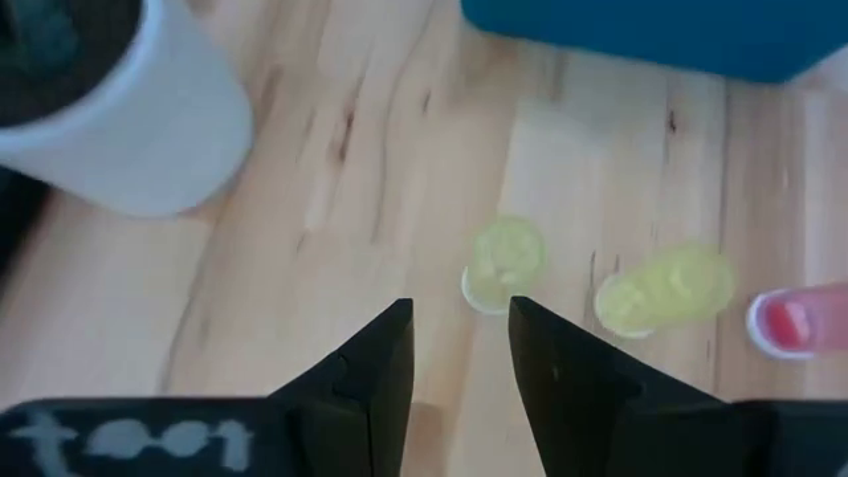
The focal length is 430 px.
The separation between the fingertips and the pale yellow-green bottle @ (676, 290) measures 6.3 centimetres.
